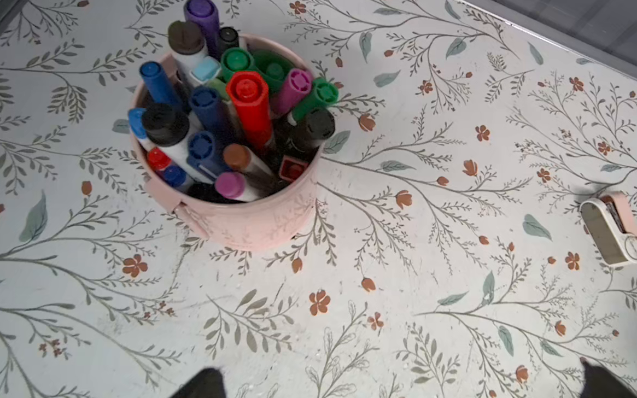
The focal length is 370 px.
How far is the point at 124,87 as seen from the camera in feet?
1.077

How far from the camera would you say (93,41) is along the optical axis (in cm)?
33.8

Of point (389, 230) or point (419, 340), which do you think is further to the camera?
point (389, 230)

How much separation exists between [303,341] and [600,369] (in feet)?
0.736

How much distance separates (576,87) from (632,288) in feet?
0.691

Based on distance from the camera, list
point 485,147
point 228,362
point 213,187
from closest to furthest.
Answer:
point 213,187, point 228,362, point 485,147

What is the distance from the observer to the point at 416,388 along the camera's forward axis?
276mm

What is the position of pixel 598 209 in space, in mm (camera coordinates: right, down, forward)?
(261, 10, 298)

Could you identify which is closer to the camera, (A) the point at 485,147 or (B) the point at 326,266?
(B) the point at 326,266

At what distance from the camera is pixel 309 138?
0.575ft

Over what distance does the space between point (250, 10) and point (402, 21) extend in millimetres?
150

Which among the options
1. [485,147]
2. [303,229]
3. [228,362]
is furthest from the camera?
[485,147]

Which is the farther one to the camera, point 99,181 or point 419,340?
point 99,181

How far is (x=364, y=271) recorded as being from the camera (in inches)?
11.72

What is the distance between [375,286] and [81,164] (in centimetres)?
23.1

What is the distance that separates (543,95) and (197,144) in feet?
1.177

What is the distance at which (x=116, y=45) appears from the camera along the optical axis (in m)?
0.338

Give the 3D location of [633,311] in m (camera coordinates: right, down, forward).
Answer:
(0.296, 0.102, 0.297)

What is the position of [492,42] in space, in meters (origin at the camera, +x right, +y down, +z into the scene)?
(0.193, -0.162, 0.369)

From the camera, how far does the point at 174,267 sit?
0.961 ft

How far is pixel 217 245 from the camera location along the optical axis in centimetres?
29.8

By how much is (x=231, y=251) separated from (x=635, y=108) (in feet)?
1.501

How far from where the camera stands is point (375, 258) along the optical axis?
30.1 cm
